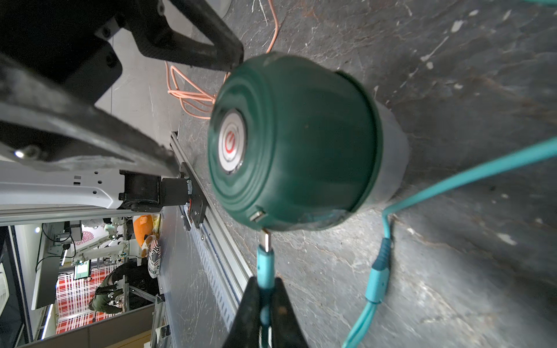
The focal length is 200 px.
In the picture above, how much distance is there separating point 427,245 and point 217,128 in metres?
0.143

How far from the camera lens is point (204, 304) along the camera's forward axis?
41.4cm

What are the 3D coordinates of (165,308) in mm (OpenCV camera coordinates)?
(-368, 451, 702)

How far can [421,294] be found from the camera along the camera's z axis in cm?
12.5

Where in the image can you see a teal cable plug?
(265, 256)

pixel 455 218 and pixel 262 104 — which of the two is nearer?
pixel 262 104

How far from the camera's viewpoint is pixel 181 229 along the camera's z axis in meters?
0.561

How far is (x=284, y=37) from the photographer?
234 millimetres

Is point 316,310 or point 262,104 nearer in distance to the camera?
point 262,104

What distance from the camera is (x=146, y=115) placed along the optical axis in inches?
25.03

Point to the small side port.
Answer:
[257, 216]

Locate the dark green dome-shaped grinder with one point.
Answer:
(301, 135)

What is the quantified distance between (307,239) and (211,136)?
0.145 m

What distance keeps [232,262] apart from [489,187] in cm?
31.2

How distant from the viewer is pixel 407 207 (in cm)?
13.2

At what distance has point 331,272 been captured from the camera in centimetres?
17.7

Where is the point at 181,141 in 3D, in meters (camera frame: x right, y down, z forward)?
(-0.267, -0.095, 0.599)

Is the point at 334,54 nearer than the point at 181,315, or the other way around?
the point at 334,54

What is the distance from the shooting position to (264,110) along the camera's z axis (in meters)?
0.074

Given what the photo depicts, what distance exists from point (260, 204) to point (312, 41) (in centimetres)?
19.1
